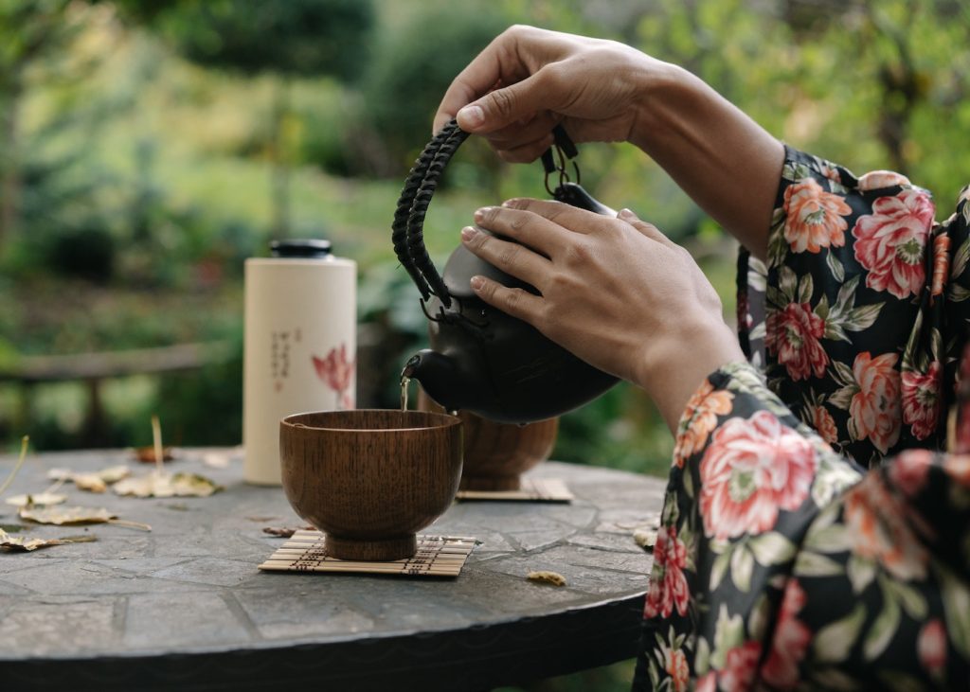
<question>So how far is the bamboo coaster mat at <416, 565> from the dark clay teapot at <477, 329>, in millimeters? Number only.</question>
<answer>146</answer>
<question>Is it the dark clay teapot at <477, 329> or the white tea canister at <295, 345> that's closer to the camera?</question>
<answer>dark clay teapot</answer>
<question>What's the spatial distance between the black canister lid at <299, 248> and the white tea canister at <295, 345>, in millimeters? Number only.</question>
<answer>78</answer>
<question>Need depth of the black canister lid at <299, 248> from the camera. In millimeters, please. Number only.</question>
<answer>1177</answer>
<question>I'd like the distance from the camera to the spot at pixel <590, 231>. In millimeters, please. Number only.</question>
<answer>878</answer>
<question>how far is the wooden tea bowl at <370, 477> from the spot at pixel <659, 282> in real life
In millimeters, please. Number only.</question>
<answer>201</answer>
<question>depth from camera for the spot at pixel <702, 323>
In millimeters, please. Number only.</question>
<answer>831</answer>
